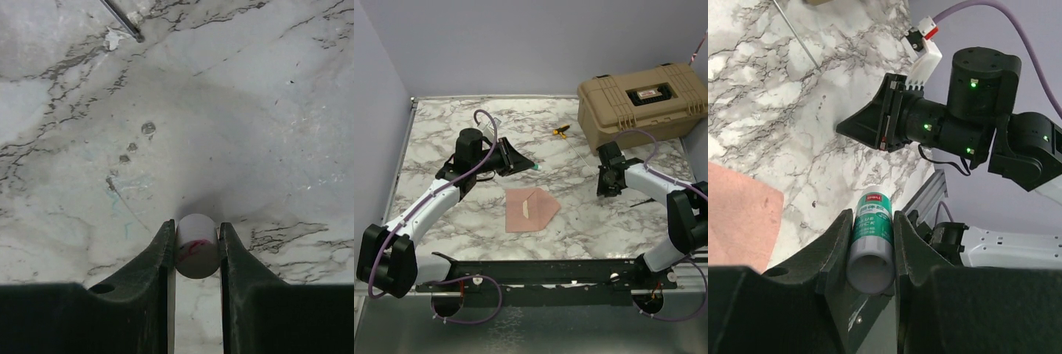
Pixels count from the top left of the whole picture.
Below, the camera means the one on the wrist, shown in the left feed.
Tell me how much farther the gripper must advance to line up with the thin metal rod seen at (125, 21). [centimetres]
Roughly 4.3 centimetres.
Based on this wrist cam shot, is the thin metal rod seen at (125, 21) left of where the TCP is now? Answer yes or no.
Yes.
How distant is the small white cap seen at (197, 246) from the gripper fingertips? [centimetres]
Roughly 2.5 centimetres.
